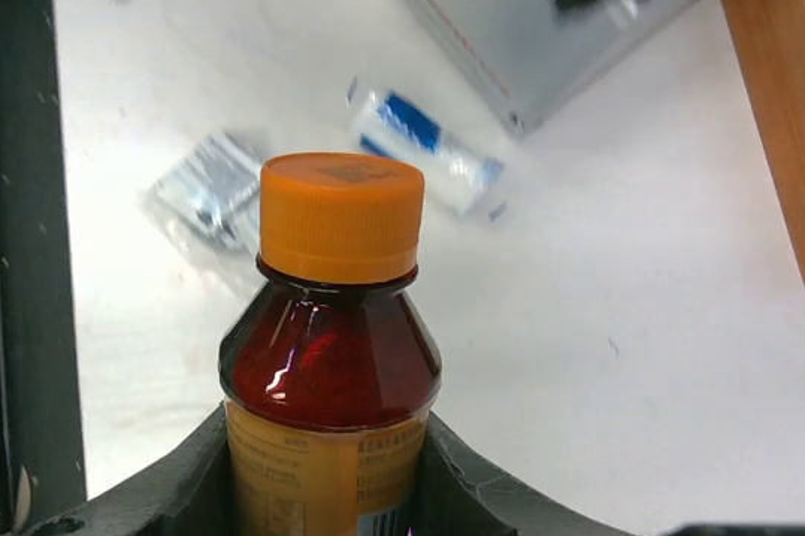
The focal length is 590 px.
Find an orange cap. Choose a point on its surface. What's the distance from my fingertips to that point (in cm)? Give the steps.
Where the fingertips would meet: at (325, 415), depth ≈ 14.9 cm
Orange cap: at (341, 214), depth ≈ 8.9 cm
Forward = object depth − fingertip depth = 8.9 − 14.9 = -6.0 cm
Right of the fingertips ≈ 0.3 cm
Down from the fingertips ≈ -3.8 cm
Straight-line distance = √(forward² + right² + down²) = √((-6.0)² + 0.3² + (-3.8)²) = 7.1 cm
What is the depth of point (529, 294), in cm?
34.0
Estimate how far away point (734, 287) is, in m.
0.35
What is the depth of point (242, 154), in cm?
31.3
